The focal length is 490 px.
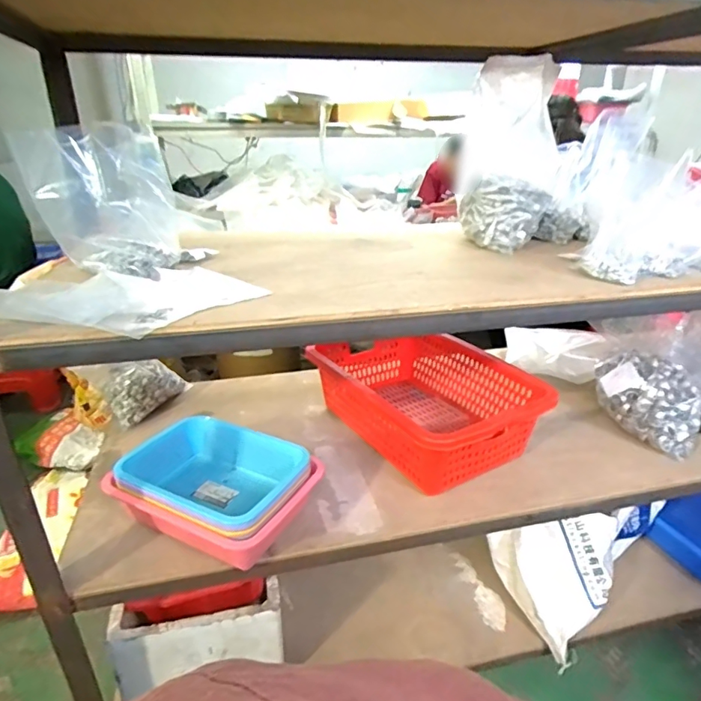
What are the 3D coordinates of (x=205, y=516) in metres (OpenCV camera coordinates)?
(-0.198, 0.227, 0.676)

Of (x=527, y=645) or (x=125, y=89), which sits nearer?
(x=527, y=645)

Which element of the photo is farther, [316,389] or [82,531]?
[316,389]

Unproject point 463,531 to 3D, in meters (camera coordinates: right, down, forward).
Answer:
(0.187, 0.300, 0.819)

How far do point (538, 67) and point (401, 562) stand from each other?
1.07 m

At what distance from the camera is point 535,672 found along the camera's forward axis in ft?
3.76

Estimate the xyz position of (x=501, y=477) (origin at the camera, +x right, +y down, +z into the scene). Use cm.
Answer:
(27.2, 22.9, 89.0)

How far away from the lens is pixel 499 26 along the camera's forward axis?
1.11 m

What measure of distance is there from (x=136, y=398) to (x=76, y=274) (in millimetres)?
359

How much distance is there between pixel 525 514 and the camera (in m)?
0.83

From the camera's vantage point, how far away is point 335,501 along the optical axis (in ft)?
2.78

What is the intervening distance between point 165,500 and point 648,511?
1.10 metres

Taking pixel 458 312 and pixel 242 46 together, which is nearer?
pixel 458 312

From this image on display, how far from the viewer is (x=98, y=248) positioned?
77.8 cm

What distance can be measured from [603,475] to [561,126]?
4.121 feet

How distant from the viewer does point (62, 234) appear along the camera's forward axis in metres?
0.77

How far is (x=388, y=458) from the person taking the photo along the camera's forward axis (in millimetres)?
942

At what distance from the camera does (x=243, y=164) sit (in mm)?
2205

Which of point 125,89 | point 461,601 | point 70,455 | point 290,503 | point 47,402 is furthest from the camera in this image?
point 47,402

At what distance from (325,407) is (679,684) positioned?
1.03 metres

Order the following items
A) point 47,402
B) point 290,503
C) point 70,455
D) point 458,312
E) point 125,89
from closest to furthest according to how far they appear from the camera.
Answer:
point 458,312, point 290,503, point 70,455, point 125,89, point 47,402

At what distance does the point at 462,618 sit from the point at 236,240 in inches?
37.39

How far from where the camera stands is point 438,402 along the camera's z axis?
1.14 metres
